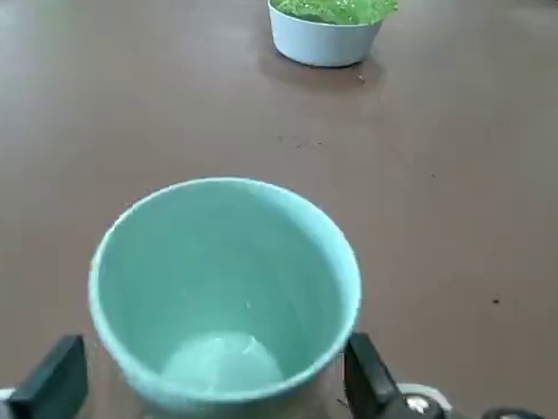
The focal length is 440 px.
Comparing the cup at 225,287 with the bowl at 311,43, the fingertips are nearer to the cup.
